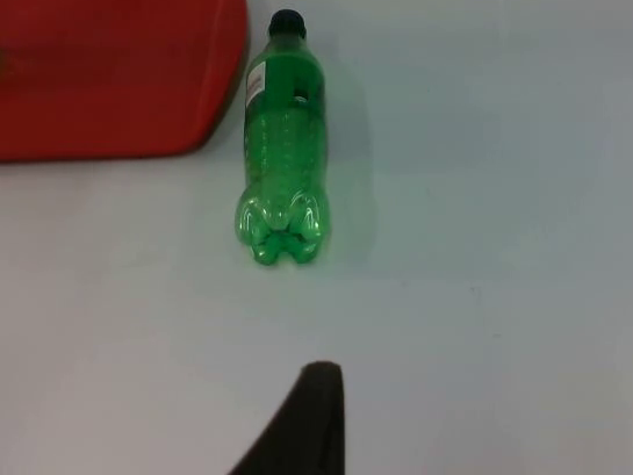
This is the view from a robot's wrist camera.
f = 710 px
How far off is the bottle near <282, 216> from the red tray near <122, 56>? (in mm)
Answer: Around 277 millimeters.
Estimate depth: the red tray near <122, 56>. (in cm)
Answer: Around 62.4 centimeters.
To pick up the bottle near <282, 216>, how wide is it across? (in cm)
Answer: Around 5.7 centimeters.
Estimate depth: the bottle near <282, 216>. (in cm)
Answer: Around 44.8 centimeters.
